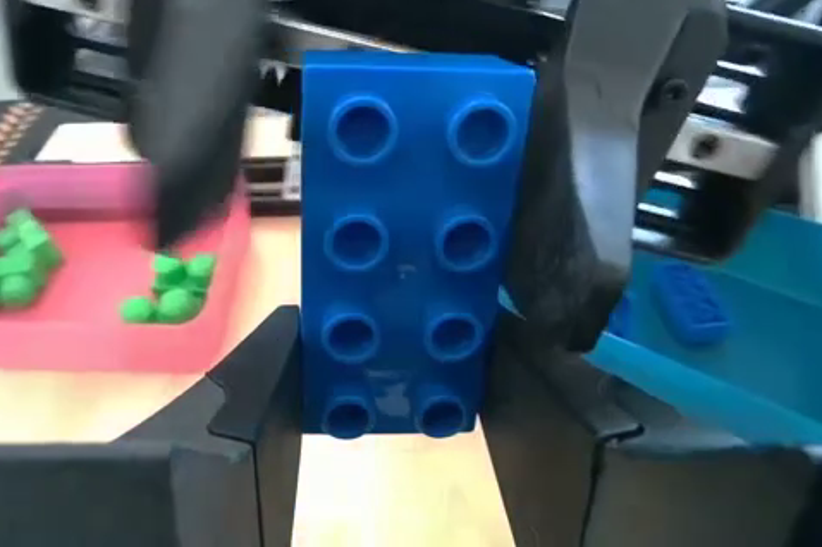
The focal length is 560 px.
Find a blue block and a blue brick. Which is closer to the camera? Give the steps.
Blue block: at (415, 117), depth: about 7.9 cm
Blue brick: at (687, 300), depth: about 41.6 cm
Depths: 7.9 < 41.6
Closer: blue block
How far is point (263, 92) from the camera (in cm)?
13.8
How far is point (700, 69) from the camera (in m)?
0.108
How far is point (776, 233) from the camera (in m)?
0.415
